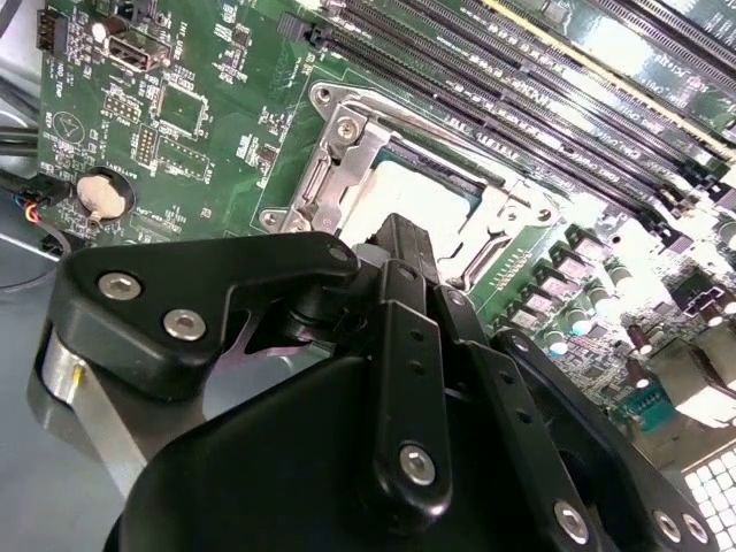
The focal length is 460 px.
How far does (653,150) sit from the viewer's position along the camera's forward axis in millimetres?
157

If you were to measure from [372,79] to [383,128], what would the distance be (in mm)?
16

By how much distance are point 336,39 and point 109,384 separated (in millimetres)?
123

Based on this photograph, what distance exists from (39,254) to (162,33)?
11.9 cm

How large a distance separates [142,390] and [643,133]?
0.551 feet

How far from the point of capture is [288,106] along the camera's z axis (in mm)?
164

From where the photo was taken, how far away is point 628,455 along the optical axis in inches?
3.76

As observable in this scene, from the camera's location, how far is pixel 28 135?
193 millimetres

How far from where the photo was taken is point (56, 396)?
0.259 feet

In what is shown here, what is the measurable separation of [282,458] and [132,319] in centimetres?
3.2

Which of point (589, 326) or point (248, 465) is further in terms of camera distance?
point (589, 326)

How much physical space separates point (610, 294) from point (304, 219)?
5.15 inches

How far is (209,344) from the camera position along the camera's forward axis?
74mm

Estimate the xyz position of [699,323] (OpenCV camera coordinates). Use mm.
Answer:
(148, 23, 200)

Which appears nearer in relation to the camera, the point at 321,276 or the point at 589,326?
the point at 321,276

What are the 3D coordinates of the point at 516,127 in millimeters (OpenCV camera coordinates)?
(52, -50, 158)

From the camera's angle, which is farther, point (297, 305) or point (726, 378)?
point (726, 378)

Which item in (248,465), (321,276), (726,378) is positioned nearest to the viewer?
(248,465)

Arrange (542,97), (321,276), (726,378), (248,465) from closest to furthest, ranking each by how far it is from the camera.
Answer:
(248,465) → (321,276) → (542,97) → (726,378)

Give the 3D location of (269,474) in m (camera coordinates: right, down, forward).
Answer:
(-0.013, 0.028, 0.062)

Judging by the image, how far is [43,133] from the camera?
0.593 ft

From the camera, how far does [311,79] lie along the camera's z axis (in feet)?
0.519

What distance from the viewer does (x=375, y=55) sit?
0.149 m
